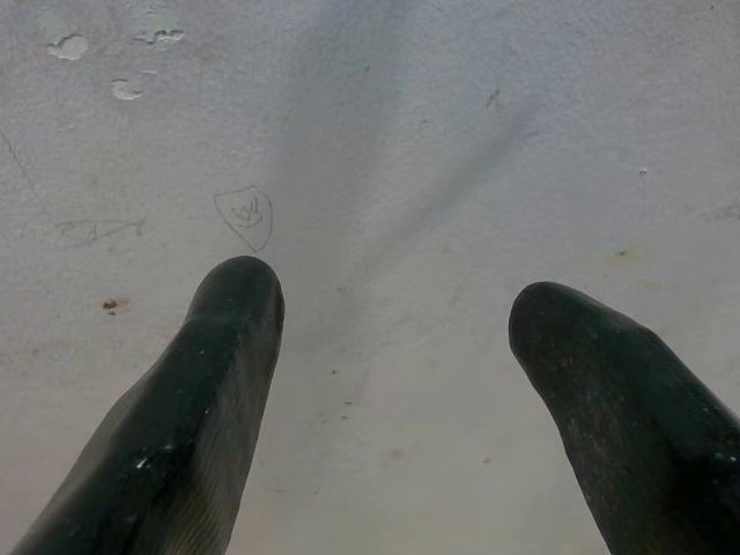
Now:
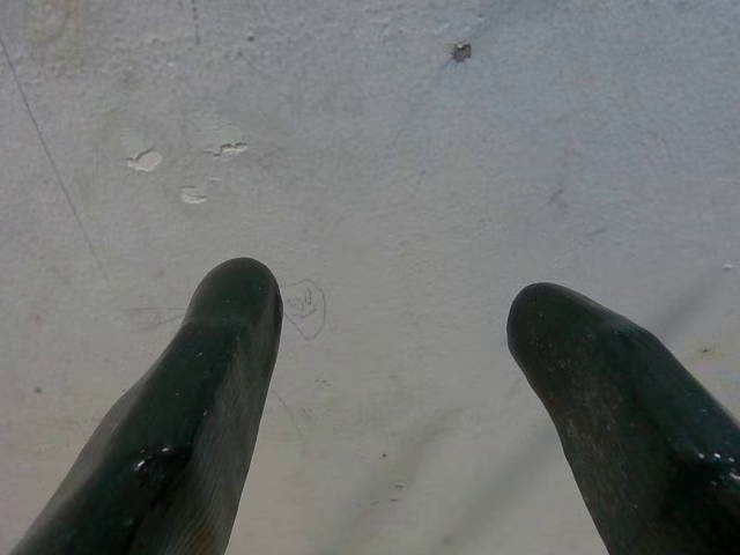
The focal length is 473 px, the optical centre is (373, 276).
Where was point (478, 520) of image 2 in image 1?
[423, 432]
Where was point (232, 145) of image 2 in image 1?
[168, 32]
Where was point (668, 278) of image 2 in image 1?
[593, 181]
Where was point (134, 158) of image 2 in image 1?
[56, 44]
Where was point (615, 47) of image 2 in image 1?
out of view
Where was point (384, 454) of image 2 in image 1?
[333, 371]
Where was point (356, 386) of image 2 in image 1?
[304, 300]
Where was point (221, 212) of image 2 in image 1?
[158, 110]
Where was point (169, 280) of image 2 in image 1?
[104, 188]
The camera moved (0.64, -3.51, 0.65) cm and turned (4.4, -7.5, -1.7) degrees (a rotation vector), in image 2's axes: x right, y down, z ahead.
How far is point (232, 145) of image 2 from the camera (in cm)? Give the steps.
In image 1: (168, 32)
Lens distortion: small
Corrected for the turn = (168, 32) rotated by (-4.4, 7.5, 1.7) degrees = (250, 81)
Parallax in y = 81 - 145 = -64 px
Pixels from centre = 81 - 276 = -195 px
Depth = (focal length * move down - pixels from centre * move ahead) / parallax = (473 * (-3.51) - (-195) * 0.65) / (-64) = (-1660.23 - (-126.75)) / (-64) = -1533.48 / (-64) = 24.0 cm
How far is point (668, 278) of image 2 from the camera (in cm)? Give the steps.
In image 1: (593, 181)
Lens distortion: small
Corrected for the turn = (593, 181) rotated by (-4.4, 7.5, 1.7) degrees = (673, 221)
Parallax in y = 221 - 278 = -57 px
Pixels from centre = 221 - 276 = -55 px
Depth = (focal length * move down - pixels from centre * move ahead) / parallax = (473 * (-3.51) - (-55) * 0.65) / (-57) = (-1660.23 - (-35.75)) / (-57) = -1624.48 / (-57) = 28.5 cm
